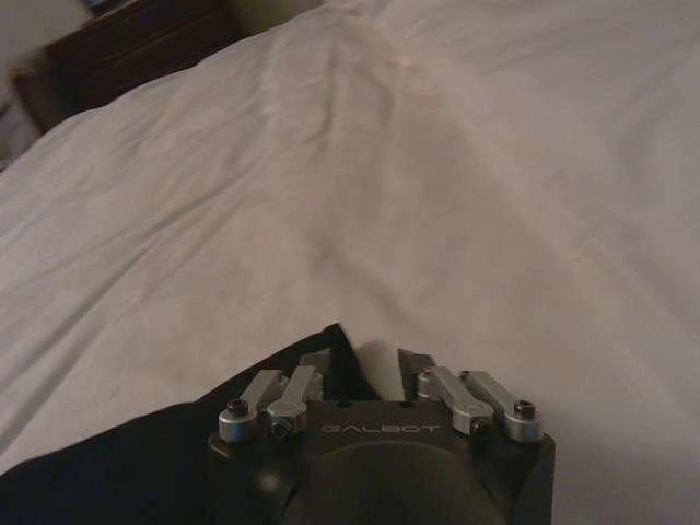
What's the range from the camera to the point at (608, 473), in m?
0.176 m
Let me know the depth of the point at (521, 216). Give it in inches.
11.8 in
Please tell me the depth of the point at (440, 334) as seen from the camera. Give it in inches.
10.4 in
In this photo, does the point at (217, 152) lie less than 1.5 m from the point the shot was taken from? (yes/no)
Yes
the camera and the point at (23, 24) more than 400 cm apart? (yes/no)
No
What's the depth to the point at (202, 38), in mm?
2667 mm
